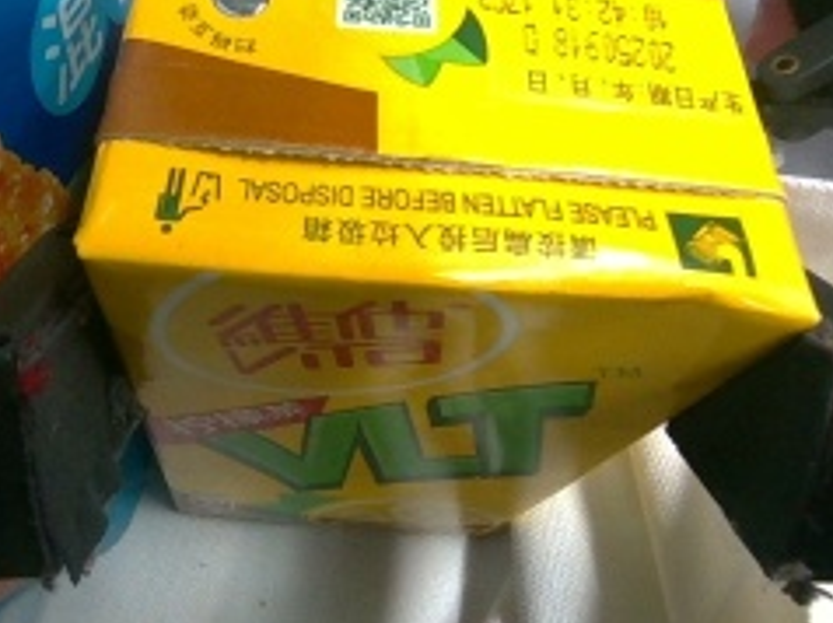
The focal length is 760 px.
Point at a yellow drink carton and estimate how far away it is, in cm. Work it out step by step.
Location: (428, 229)
Endpoints: (87, 209), (796, 248)
Size in the image = √((796 - 87)² + (248 - 209)²) = 710 px
Actual size ≈ 5.9 cm
Depth = focal length × actual size / size in the image = 760 × 5.9 / 710 = 6.3 cm
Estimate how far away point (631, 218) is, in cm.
6.3
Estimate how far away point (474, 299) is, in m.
0.06
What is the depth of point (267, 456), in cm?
10.2
